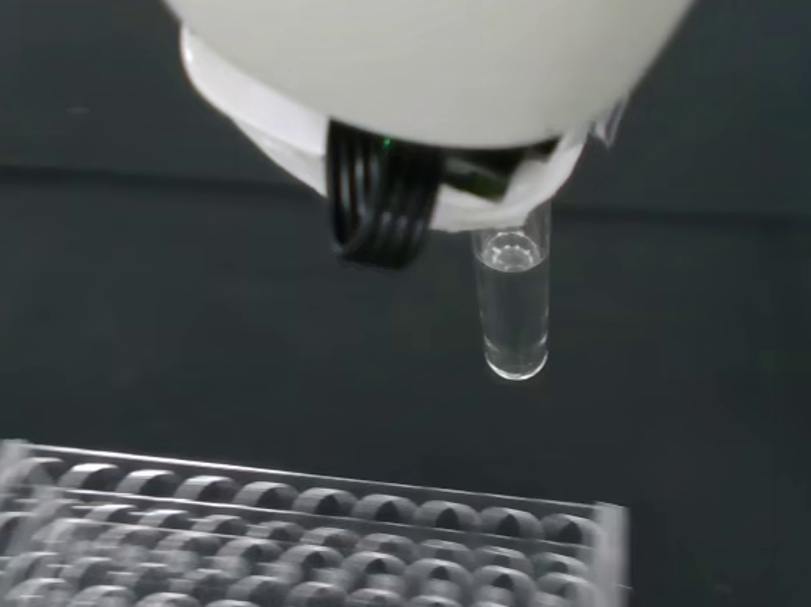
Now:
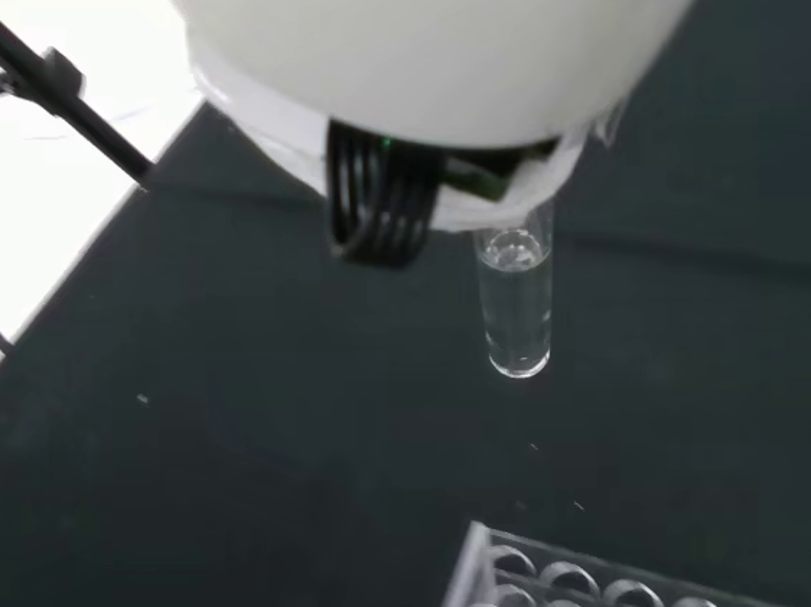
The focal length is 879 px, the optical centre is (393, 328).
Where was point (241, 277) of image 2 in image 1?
out of view
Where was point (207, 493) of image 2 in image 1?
out of view
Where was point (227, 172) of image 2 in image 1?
out of view
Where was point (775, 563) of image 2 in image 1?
[329, 446]
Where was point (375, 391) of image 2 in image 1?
out of view
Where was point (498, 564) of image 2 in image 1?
[42, 473]
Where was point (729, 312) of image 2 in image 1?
[312, 238]
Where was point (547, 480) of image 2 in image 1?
[133, 402]
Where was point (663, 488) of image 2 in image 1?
[239, 395]
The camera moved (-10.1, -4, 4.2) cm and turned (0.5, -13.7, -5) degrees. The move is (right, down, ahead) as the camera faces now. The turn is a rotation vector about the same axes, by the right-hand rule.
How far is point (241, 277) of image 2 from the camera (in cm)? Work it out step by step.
Same point in image 1: out of view, so can't triangulate
Estimated depth ≈ 55.8 cm
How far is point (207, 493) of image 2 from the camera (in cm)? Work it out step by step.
Same point in image 1: out of view, so can't triangulate
Estimated depth ≈ 45.8 cm
